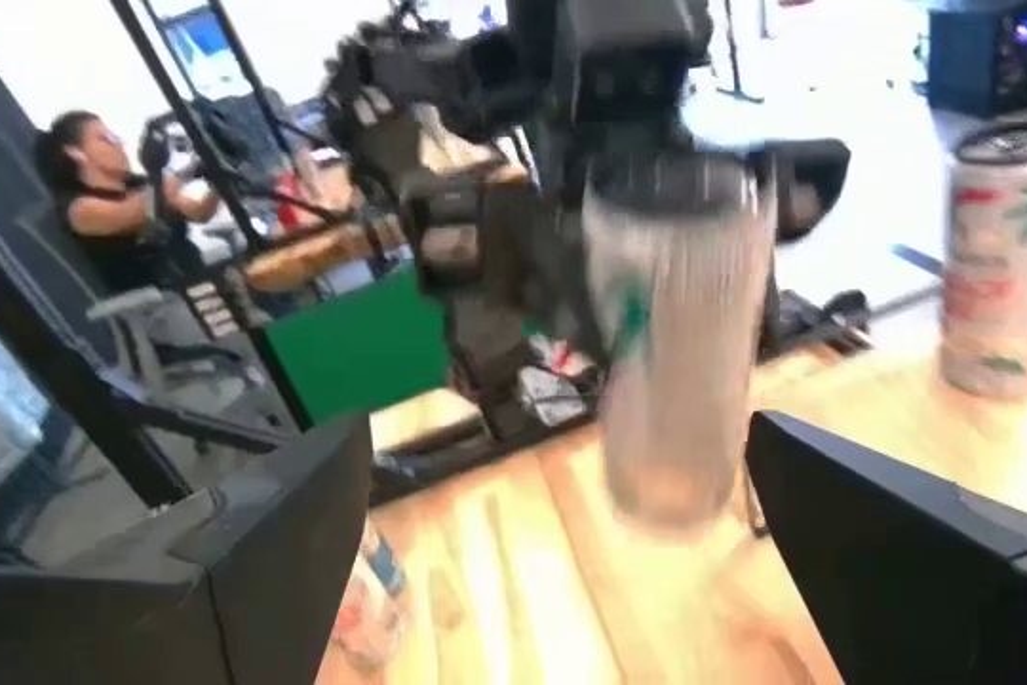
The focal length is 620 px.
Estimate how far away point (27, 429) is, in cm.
266.0
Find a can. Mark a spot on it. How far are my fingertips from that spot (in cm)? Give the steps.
Where the fingertips would meet: pixel (577, 446), depth ~ 10.9 cm
Can: pixel (1012, 158), depth ~ 31.3 cm
Ahead = object depth - fingertip depth = 31.3 - 10.9 = 20.4 cm
Right of the fingertips ~ 24.2 cm
Down from the fingertips ~ -11.1 cm
Straight-line distance = sqrt(ahead**2 + right**2 + down**2) = sqrt(20.4**2 + 24.2**2 + (-11.1)**2) = 33.5 cm
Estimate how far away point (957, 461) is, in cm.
35.4
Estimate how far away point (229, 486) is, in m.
0.08
